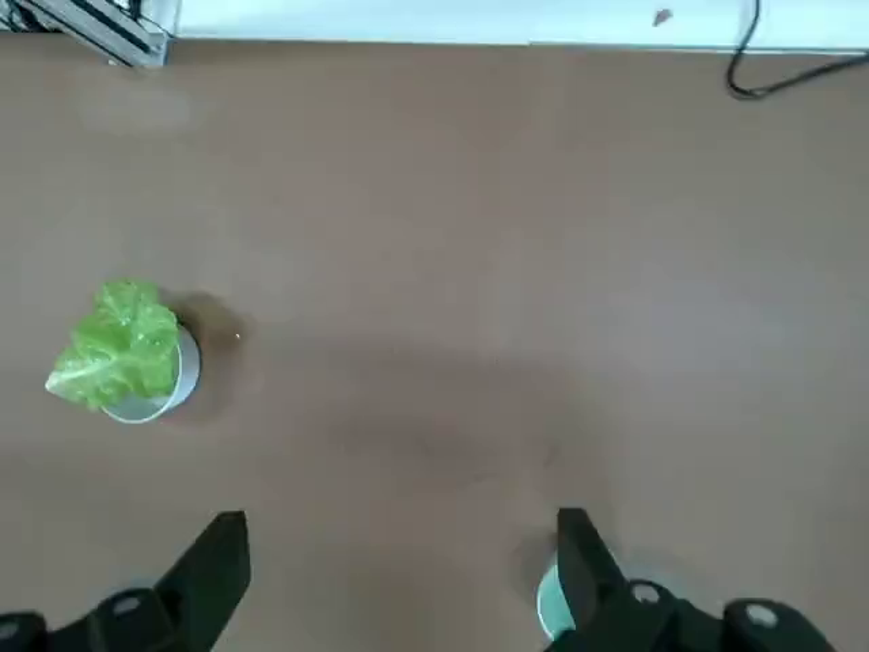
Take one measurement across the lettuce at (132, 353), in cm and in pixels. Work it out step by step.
Physical size: about 11.0 cm
Opposite edges: (78, 326), (175, 375)
Size in the image = sqrt((175 - 78)^2 + (375 - 326)^2) = 109 px
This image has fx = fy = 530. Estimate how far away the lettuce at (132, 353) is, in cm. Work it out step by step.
Distance = focal length * physical size / size in the image = 530 * 11.0 / 109 = 53.5 cm
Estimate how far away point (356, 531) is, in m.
0.528
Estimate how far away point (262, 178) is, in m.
0.566
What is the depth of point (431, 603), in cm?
50.8
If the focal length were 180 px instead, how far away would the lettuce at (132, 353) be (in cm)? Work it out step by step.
Distance = focal length * physical size / size in the image = 180 * 11.0 / 109 = 18.2 cm
